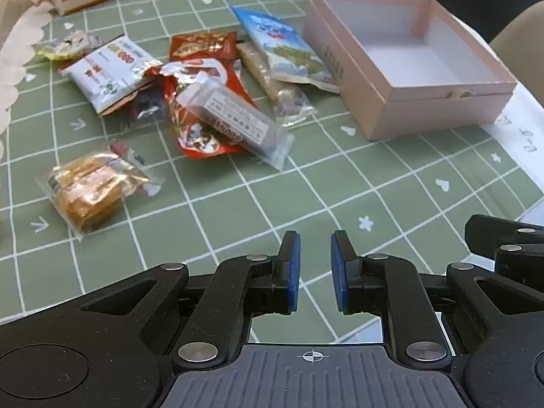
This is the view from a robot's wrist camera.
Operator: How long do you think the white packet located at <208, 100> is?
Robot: 106 mm
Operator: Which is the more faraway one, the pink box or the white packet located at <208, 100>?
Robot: the pink box
